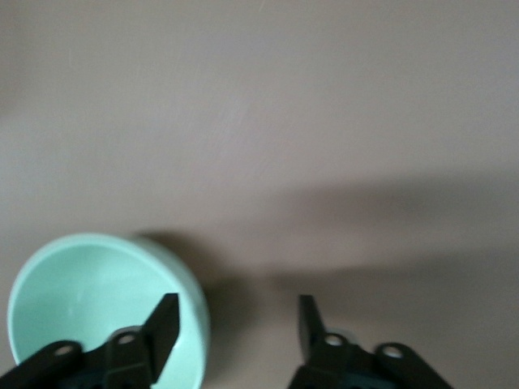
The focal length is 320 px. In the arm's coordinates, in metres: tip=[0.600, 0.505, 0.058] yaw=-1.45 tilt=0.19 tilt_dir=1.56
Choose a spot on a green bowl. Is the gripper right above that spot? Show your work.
Green bowl: at (89, 285)
Where the gripper would land: (263, 268)
Offset right in the picture ≈ -0.135 m
Offset up in the picture ≈ -0.016 m
Picture right, in the arm's axes = (cos(yaw), sin(yaw)) = (cos(-1.45), sin(-1.45)) = (0.121, -0.993)
Picture up, in the arm's axes = (-sin(yaw), cos(yaw)) = (0.993, 0.121)
Move = offset right × picture right + offset up × picture up = -0.135 × (0.121, -0.993) + (-0.016) × (0.993, 0.121) = (-0.032, 0.132) m
Goal = tip + move = (0.600, 0.505) + (-0.032, 0.132) = (0.568, 0.637) m
Distance to move = √((-0.032)² + 0.132²) = 0.136 m
Lined up (within 0.02 m)? 0.136 ≥ 0.02, so no
